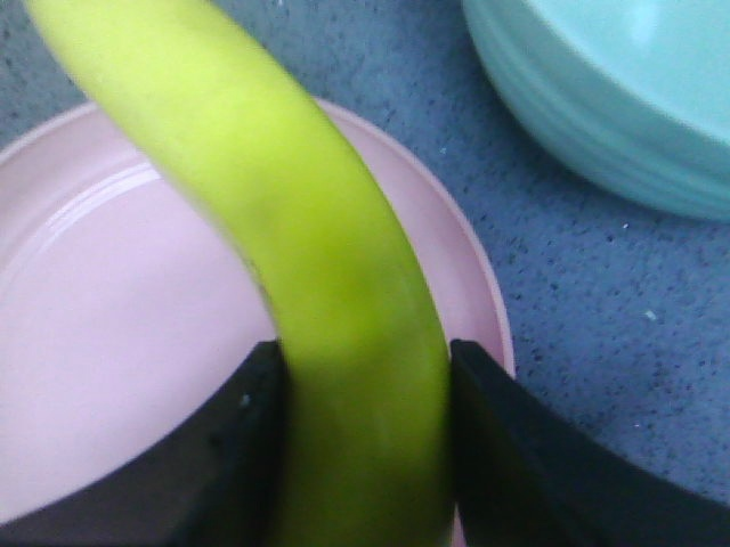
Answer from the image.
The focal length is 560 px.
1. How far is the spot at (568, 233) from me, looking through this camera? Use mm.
218
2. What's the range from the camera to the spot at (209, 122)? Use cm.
9.3
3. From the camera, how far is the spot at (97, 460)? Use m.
0.185
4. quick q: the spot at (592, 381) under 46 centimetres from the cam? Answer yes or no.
yes
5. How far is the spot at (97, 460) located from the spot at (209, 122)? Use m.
0.143
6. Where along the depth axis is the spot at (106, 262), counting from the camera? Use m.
0.206
